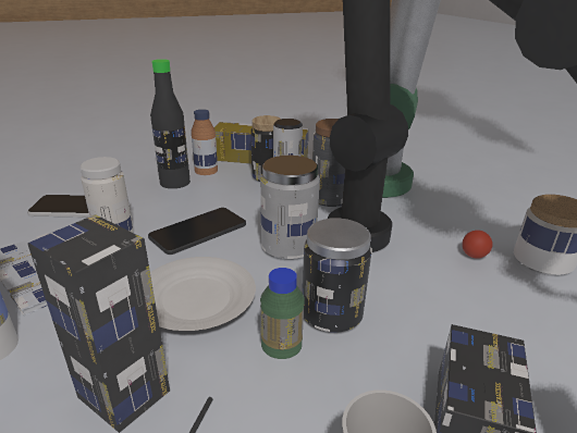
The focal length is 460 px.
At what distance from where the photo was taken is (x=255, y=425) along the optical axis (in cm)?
43.8

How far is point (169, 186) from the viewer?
2.960 feet

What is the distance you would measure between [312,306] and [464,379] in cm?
19.1

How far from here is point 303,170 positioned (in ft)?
2.110

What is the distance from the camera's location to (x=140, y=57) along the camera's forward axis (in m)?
2.094

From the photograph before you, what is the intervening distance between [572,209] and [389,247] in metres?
0.255

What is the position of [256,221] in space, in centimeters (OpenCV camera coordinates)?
(-5.6, 0.9, 79.6)

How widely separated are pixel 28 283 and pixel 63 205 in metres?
0.237

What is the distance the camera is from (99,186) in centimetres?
67.4

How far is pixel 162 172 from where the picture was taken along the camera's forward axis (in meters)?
0.892

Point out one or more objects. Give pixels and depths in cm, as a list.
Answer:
- jar (107, 190): 68.0 cm

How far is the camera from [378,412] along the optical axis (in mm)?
388

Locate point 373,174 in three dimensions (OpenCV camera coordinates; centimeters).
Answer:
(12.2, -5.9, 67.1)

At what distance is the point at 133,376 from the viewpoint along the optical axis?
0.421 m
